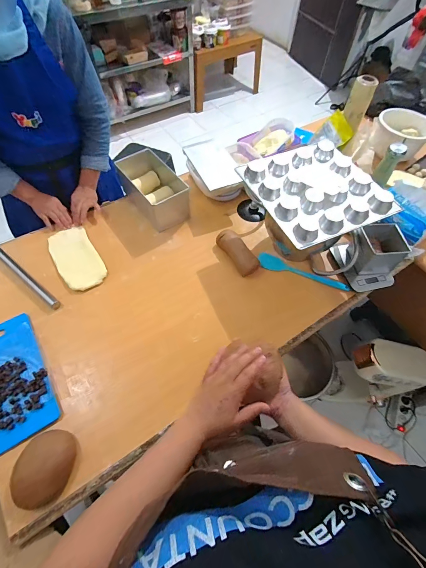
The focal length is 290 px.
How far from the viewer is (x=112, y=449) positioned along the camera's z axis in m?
0.610

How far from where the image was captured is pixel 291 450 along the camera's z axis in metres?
0.293

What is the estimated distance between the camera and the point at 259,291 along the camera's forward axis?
2.767ft

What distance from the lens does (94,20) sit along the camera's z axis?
1.716 meters

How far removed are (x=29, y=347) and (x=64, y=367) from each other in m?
0.101

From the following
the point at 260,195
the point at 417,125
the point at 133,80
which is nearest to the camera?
the point at 260,195

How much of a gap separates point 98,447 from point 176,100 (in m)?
2.520

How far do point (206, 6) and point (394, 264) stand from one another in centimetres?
242.2

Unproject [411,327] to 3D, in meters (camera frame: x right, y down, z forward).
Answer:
(0.921, 0.198, 1.313)

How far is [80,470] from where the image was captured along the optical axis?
1.894 ft

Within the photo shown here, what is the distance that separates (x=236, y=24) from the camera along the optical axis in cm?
217.7

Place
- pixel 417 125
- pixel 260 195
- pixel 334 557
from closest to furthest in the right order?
pixel 334 557
pixel 260 195
pixel 417 125

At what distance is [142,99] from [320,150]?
6.422ft

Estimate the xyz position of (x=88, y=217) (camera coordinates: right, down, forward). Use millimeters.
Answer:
(-385, -208, 891)

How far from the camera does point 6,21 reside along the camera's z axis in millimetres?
612

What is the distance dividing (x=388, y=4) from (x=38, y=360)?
2.798 meters

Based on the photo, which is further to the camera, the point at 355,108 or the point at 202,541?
the point at 355,108

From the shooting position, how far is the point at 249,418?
422 mm

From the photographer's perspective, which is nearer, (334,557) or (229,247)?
(334,557)

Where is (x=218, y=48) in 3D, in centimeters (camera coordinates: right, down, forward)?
(4.6, -182.4, 219.1)

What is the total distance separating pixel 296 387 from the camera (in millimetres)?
1417

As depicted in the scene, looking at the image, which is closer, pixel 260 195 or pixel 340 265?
pixel 260 195

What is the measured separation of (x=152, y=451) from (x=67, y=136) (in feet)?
2.814
